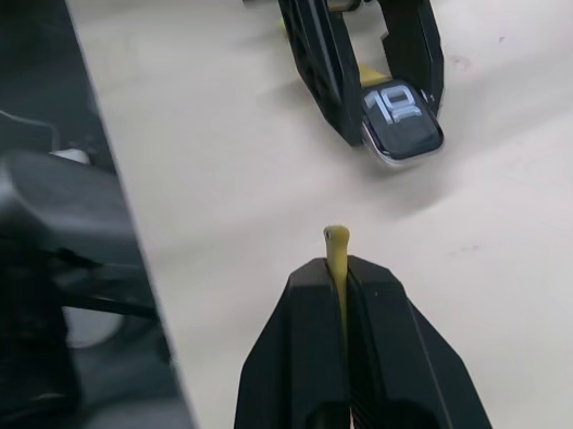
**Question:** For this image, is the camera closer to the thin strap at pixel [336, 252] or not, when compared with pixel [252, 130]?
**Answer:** yes

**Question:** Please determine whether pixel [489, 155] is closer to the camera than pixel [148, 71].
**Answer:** yes

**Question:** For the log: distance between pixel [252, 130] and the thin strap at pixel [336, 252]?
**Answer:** approximately 15.0 centimetres

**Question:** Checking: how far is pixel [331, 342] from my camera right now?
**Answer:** approximately 6.4 centimetres

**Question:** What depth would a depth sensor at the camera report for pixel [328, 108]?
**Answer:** approximately 18.6 centimetres

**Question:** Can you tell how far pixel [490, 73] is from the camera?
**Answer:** approximately 23.4 centimetres

